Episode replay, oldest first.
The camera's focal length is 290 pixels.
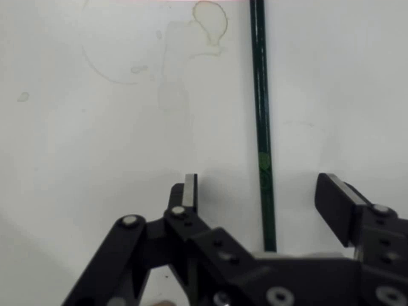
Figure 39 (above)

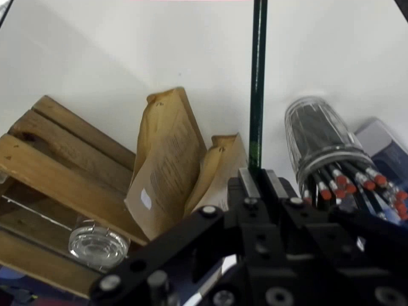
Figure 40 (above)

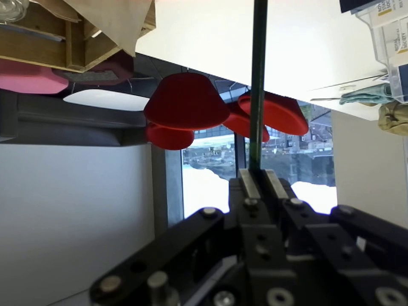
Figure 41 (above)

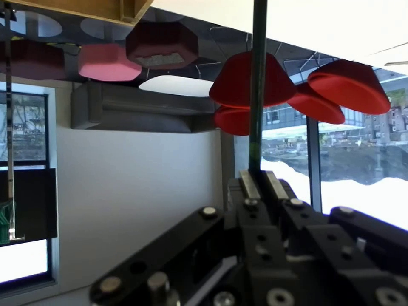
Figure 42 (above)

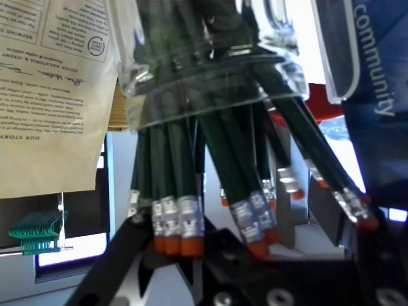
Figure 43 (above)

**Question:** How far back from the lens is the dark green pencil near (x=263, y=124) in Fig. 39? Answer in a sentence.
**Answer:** It's roughly 16.0 centimeters from the lens.

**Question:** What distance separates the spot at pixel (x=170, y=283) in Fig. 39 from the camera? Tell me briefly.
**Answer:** Roughly 18.5 centimeters.

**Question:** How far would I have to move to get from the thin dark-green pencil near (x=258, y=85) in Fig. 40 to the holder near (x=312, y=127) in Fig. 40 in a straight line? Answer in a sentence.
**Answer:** That's roughly 19.8 centimeters.

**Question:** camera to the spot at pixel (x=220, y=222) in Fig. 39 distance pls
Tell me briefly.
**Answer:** 17.4 centimeters, roughly.

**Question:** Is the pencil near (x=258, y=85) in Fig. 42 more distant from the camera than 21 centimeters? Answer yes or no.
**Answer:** no

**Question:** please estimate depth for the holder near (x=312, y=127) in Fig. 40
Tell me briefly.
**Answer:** Roughly 34.0 centimeters.

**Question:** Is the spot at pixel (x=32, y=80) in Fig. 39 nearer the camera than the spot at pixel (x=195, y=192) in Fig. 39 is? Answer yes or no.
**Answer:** no

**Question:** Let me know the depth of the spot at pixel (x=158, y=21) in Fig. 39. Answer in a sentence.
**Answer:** It's roughly 15.5 centimeters from the lens.

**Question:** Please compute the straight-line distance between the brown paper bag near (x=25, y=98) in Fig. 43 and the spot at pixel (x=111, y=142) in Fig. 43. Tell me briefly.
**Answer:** Looks like 412.4 centimeters.

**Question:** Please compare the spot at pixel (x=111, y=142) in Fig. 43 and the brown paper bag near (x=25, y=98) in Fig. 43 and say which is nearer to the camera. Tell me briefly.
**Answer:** The brown paper bag near (x=25, y=98) in Fig. 43, I think.

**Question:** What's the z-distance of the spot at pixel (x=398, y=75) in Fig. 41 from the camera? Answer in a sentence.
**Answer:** I'd estimate 34.1 centimeters.

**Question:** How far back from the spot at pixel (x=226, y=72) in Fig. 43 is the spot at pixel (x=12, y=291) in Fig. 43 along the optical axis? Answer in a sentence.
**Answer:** Depth difference is 348.5 centimeters.

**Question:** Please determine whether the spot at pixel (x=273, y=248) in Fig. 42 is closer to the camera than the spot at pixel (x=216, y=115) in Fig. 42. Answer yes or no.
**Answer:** yes

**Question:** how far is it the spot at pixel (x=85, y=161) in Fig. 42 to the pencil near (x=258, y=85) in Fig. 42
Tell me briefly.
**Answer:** Approximately 425.6 centimeters.

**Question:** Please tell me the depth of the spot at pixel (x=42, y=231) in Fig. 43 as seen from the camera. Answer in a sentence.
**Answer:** Its depth is about 171.1 centimeters.

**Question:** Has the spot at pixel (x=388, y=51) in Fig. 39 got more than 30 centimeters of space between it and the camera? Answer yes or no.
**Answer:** no

